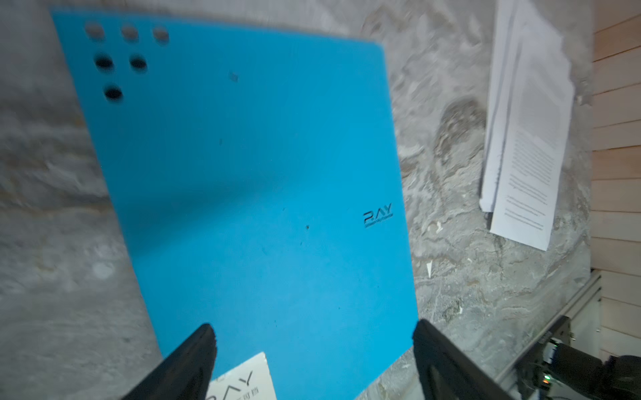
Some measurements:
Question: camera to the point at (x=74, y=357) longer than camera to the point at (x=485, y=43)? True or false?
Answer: False

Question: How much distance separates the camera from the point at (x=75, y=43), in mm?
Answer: Approx. 117 millimeters

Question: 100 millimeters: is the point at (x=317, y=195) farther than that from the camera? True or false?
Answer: True

